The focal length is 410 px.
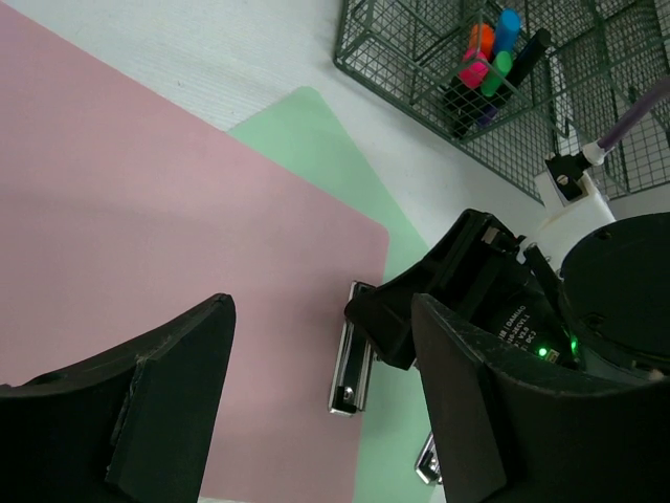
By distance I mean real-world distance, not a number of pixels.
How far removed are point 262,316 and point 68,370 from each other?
18.8cm

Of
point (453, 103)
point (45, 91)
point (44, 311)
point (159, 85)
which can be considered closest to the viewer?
point (44, 311)

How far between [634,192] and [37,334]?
2.049 feet

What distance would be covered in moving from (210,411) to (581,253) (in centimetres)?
13.1

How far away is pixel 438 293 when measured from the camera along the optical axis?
0.22 meters

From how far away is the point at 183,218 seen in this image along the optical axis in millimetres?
253

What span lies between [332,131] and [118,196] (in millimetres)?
178

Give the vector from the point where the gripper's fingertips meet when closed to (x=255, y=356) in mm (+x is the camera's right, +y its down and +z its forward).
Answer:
(-46, 47, 111)

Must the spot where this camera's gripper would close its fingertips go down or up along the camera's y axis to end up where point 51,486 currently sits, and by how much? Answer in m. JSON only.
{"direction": "down", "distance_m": 0.017}

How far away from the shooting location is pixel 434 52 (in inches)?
16.13

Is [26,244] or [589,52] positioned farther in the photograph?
[589,52]

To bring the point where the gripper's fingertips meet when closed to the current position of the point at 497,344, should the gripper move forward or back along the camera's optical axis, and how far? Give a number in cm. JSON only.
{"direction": "back", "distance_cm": 5.5}

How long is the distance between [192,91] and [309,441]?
9.71 inches

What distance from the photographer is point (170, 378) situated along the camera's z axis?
9.2cm

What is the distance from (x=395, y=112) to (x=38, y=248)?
1.041ft

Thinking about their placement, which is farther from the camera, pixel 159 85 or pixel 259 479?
pixel 159 85

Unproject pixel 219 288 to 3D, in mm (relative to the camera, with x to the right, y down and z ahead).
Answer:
(-74, 19, 256)

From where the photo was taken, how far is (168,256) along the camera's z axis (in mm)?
242

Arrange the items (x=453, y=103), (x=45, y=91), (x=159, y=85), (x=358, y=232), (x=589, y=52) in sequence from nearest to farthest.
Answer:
(x=45, y=91)
(x=159, y=85)
(x=358, y=232)
(x=453, y=103)
(x=589, y=52)

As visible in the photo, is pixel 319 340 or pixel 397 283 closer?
pixel 397 283

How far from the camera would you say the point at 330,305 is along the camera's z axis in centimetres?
30.2

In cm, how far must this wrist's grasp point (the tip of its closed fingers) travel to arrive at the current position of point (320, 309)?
14.8

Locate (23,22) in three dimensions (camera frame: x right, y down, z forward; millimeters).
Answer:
(-174, -130, 225)

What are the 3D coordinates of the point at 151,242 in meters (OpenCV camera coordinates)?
(-0.109, -0.009, 0.238)

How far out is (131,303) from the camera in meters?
0.23

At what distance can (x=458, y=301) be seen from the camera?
227mm

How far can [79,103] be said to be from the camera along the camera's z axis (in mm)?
232
